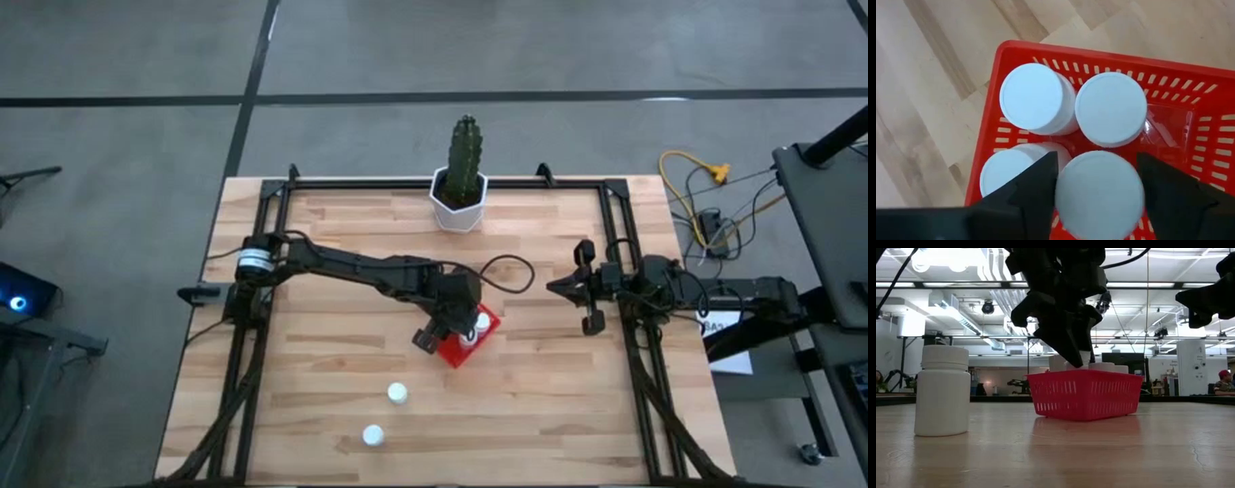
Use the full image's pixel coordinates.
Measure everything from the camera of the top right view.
to reach the red basket at (1131, 59) do the jaws go right? Write 1 for yes and 0 for no. Answer: 1
What is the depth gap between the gripper fingertips and the red basket at (1131, 59), along the approach direction only? Answer: 0.025 meters
